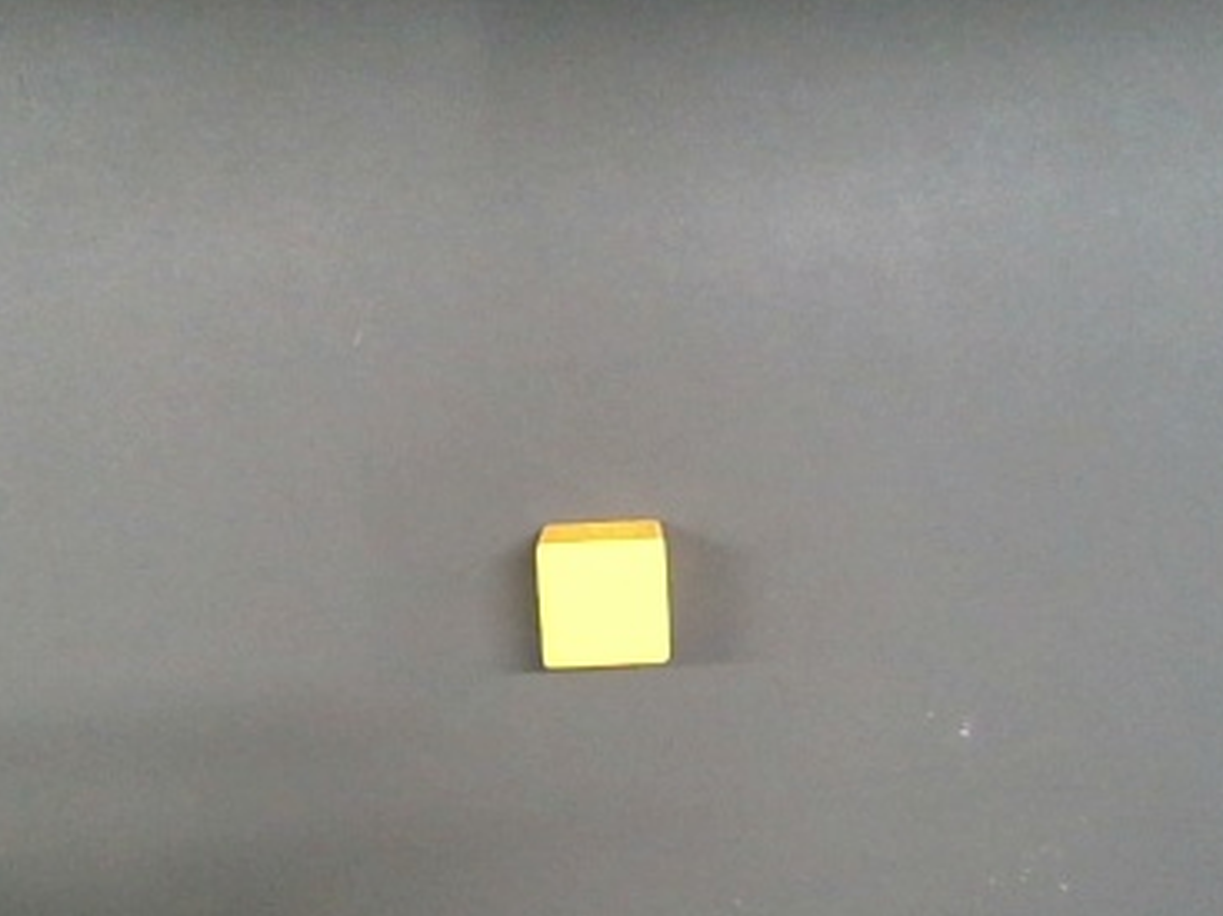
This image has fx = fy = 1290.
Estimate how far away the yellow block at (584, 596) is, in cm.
49.9
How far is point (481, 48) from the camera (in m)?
0.510
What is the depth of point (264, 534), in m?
0.558
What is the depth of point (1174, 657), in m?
0.550
